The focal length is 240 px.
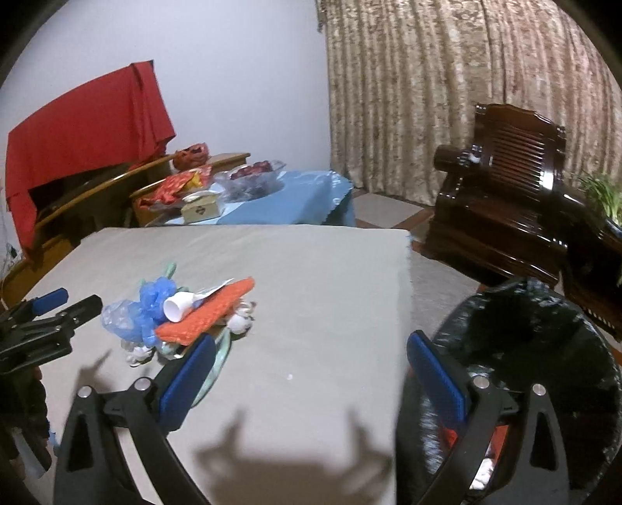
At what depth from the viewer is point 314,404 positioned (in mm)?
205

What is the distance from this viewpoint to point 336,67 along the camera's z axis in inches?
72.99

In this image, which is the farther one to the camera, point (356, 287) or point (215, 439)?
point (356, 287)

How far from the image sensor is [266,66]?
1.548 meters

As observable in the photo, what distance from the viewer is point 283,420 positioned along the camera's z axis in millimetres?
192

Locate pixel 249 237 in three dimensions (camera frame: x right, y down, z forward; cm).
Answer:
(-13.4, -6.0, 51.4)

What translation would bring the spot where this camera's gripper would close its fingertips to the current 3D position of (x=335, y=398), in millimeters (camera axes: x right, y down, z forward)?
(23, 95, 80)

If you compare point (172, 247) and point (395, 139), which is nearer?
point (172, 247)

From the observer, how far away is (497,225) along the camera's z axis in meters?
0.849

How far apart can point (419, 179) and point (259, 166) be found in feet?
5.412

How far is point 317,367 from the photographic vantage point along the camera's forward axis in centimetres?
24.2

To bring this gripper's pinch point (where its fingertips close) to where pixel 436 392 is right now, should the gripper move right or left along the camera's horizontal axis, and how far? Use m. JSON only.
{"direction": "right", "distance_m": 0.047}

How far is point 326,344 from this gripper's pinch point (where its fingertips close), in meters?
0.150

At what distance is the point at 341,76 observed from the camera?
1.879 metres

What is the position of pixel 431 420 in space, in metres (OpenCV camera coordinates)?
(0.102, 0.132, 0.152)

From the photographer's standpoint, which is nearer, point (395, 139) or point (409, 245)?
point (409, 245)

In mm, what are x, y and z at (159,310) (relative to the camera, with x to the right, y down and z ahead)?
(-173, 52, 230)

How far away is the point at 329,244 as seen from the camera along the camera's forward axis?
1.506 feet

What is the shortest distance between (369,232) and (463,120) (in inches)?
65.49

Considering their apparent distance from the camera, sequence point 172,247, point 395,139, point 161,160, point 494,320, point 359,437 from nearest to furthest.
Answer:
1. point 359,437
2. point 494,320
3. point 172,247
4. point 161,160
5. point 395,139

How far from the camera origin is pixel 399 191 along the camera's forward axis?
6.832 ft

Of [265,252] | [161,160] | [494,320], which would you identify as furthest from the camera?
[161,160]

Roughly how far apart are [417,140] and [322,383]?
6.957 feet

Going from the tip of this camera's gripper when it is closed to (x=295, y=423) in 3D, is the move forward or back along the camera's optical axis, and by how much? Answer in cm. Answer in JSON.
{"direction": "forward", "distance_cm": 6.0}

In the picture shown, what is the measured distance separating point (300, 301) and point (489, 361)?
30.8 cm

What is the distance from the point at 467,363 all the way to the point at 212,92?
211.8 centimetres

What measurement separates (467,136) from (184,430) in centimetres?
210.0
